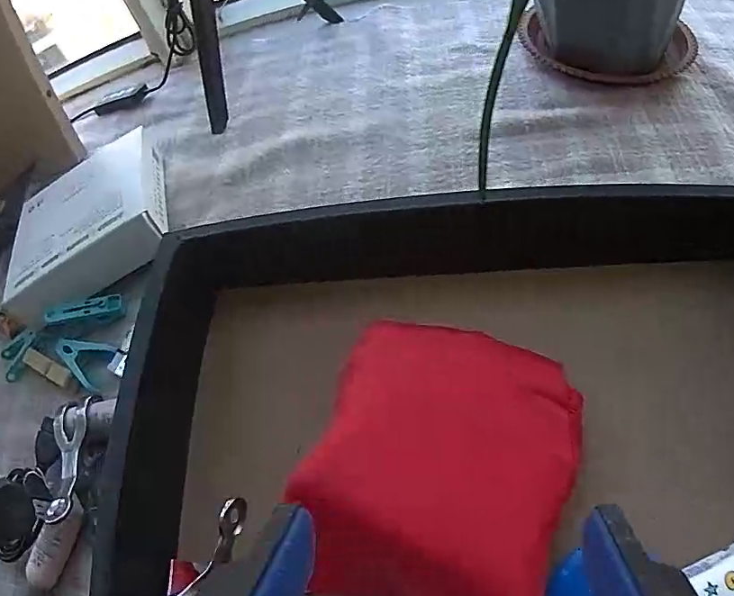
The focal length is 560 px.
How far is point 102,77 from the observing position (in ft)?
1.709

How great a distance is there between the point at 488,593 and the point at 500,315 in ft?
0.446

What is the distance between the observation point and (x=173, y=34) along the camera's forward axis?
1.324ft

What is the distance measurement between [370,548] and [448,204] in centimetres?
15.0

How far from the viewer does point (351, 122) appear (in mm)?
367

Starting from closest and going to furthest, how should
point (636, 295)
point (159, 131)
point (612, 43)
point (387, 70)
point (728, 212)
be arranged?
point (728, 212)
point (636, 295)
point (612, 43)
point (387, 70)
point (159, 131)

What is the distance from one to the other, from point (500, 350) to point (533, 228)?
0.066 m

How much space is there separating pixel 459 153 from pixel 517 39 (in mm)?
135

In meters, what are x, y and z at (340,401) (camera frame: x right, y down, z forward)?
(-0.011, 0.040, 0.216)

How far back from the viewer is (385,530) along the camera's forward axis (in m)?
0.175

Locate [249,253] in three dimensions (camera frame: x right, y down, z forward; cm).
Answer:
(-6.2, -2.4, 28.7)

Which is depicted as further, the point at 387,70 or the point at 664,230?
the point at 387,70

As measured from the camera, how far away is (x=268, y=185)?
35.5 cm

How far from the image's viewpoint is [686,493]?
19.3 centimetres

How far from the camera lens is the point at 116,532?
20.6 centimetres

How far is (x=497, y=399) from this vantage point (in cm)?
20.2

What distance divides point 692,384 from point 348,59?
343mm

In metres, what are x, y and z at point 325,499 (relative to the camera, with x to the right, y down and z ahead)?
(-0.016, 0.069, 0.183)

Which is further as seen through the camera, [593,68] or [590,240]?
[593,68]

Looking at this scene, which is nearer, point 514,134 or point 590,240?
point 590,240

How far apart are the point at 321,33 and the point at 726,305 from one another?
38.9 centimetres

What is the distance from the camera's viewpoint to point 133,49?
0.517 metres

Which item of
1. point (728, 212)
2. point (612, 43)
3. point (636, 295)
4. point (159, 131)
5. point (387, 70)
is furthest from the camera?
point (159, 131)
